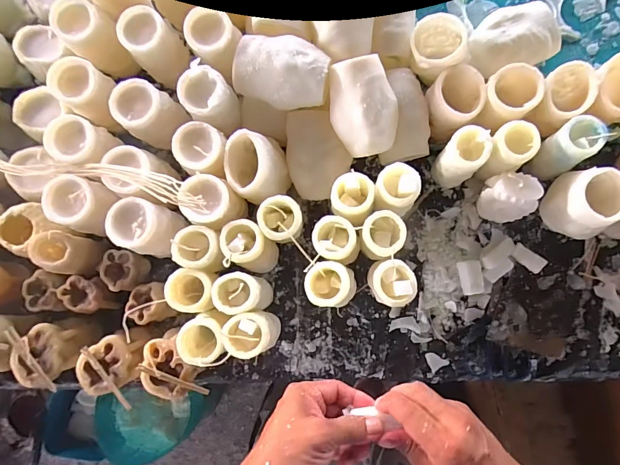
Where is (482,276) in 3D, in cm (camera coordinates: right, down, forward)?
(23.5, 6.0, 49.9)

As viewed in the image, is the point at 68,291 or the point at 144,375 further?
the point at 68,291

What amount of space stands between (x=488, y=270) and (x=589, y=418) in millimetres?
491

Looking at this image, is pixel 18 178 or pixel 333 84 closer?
pixel 333 84

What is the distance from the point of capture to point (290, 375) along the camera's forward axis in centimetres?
52.5

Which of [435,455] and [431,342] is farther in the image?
[431,342]

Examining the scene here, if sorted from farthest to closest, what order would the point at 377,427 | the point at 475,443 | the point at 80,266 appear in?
the point at 80,266, the point at 377,427, the point at 475,443

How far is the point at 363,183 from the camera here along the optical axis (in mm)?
445

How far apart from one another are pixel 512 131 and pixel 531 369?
314mm

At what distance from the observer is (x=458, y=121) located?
46.9cm

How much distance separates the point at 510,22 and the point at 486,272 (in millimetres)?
338

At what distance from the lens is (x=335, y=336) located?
524 millimetres

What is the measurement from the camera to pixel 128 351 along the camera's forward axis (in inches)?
18.85

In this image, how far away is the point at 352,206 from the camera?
44.9cm

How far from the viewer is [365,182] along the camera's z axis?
0.444 metres

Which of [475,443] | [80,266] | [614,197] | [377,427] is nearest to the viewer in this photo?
[475,443]

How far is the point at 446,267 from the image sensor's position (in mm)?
513

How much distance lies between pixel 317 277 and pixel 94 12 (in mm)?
436

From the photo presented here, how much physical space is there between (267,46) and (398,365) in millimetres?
444

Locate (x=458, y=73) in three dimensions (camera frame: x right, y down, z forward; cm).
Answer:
(19.0, -20.2, 47.0)

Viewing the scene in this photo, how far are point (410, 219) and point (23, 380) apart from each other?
523 millimetres

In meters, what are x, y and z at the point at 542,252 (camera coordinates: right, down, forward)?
(0.326, 0.028, 0.506)

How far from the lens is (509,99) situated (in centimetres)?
47.2
